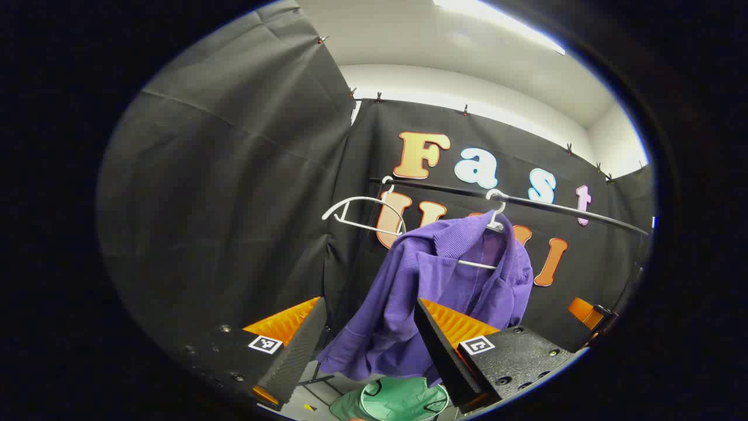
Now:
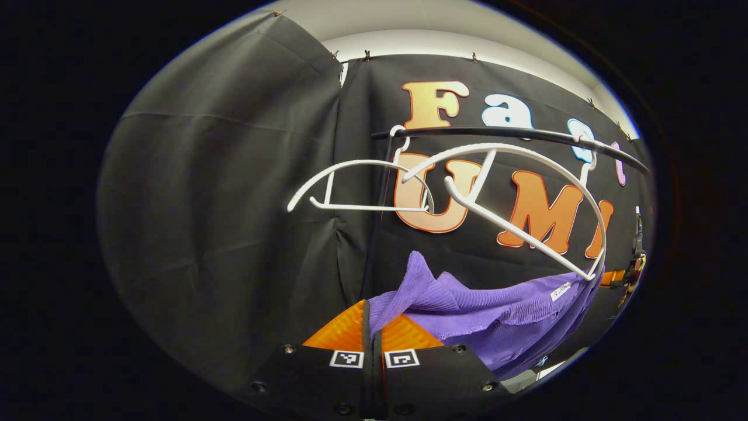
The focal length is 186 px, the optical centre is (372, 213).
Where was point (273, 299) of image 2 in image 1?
[268, 289]
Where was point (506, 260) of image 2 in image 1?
hidden
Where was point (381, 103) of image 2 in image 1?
[380, 145]
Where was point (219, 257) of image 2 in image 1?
[241, 246]
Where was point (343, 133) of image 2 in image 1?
[345, 166]
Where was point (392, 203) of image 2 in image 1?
[374, 228]
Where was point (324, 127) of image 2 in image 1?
[332, 159]
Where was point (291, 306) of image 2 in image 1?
[279, 300]
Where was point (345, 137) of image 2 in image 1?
[347, 170]
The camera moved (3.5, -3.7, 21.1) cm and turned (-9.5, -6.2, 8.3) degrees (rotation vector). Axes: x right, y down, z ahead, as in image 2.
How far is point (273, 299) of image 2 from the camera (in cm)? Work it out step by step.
Same point in image 1: (268, 289)
Lens distortion: too large to triangulate
Estimated depth ≈ 53.7 cm
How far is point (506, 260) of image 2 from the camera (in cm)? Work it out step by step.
Same point in image 1: hidden, so can't triangulate
Estimated depth ≈ 50.6 cm
